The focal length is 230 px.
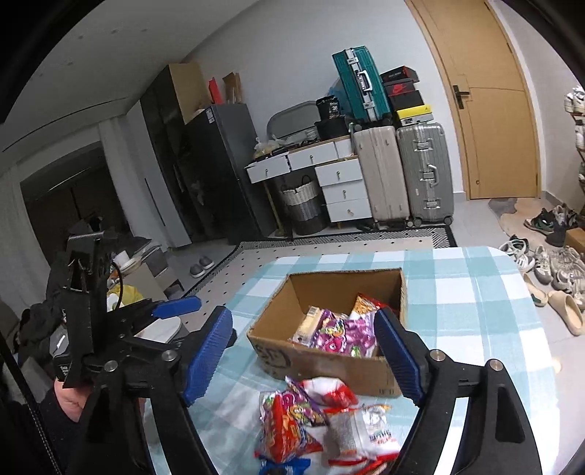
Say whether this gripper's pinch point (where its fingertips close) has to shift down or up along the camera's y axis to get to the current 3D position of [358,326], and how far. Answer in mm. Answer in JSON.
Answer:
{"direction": "down", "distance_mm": 71}

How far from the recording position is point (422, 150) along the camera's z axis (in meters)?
1.46

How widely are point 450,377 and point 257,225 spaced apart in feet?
7.88

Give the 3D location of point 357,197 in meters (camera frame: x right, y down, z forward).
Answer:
(0.498, -0.494, 1.966)

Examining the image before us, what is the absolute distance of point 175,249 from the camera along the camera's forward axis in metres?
3.58

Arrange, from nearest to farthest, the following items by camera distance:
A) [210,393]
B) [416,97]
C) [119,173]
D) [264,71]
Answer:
[210,393] < [416,97] < [264,71] < [119,173]

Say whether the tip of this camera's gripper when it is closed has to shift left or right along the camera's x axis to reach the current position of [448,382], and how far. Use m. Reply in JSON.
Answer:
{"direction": "right", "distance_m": 0.052}

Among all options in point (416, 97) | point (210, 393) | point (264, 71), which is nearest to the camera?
point (210, 393)

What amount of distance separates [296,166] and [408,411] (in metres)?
2.07

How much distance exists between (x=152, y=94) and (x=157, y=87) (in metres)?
0.19

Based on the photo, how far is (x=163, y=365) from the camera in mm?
68

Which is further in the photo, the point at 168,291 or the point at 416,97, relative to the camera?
the point at 168,291

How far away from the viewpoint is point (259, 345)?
0.30 metres

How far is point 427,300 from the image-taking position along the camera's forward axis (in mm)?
400

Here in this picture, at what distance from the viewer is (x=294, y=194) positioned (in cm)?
216.3

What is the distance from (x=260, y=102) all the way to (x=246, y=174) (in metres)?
0.88

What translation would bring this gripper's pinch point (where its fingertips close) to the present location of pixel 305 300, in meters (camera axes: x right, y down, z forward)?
(0.004, 0.062, 0.316)

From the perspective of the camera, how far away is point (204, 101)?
2043mm

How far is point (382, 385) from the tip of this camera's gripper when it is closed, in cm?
20.6

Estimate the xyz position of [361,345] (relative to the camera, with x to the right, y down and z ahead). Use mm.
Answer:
(81, 129, 283)

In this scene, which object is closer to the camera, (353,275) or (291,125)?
(353,275)

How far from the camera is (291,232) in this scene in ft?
7.92

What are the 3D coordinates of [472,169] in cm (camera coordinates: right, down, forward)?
(168.2, -81.6, 162.4)

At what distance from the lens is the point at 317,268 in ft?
2.13

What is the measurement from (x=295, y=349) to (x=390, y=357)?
0.19 m

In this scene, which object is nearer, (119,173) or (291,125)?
(291,125)

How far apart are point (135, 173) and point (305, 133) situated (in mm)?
2995
